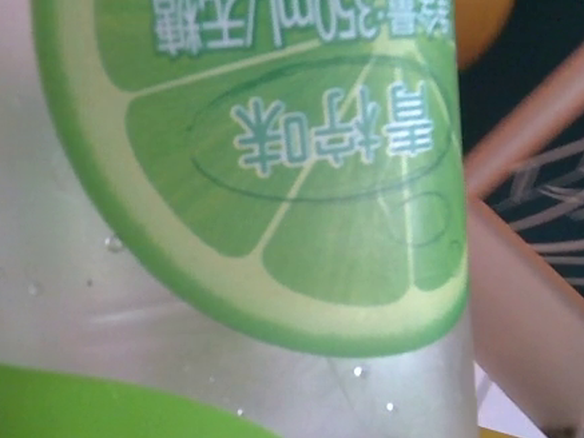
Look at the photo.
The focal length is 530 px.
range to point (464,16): 57 cm.
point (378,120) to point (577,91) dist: 57 cm.
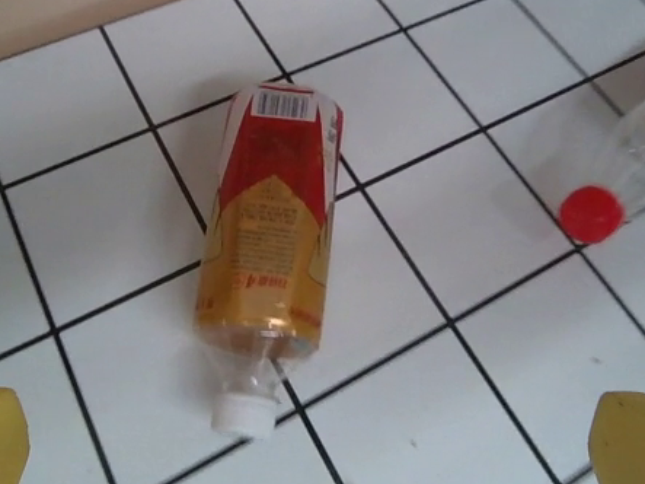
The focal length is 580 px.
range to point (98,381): 31 cm.
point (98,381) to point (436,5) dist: 36 cm.
